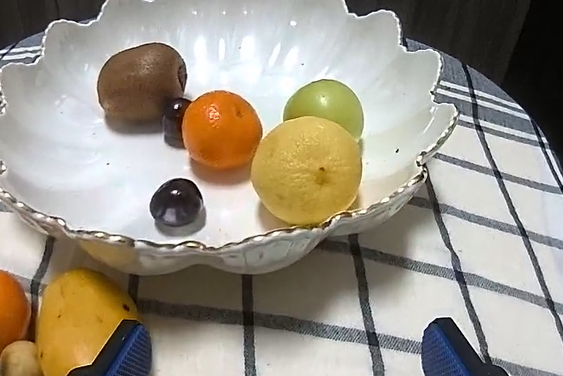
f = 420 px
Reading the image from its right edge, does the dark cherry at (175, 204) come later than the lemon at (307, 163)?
yes

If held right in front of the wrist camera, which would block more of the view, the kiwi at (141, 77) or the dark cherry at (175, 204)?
the kiwi

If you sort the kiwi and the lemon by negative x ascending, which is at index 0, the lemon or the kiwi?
the lemon

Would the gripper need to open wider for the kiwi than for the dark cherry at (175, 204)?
yes

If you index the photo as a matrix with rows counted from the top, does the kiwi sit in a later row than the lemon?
no

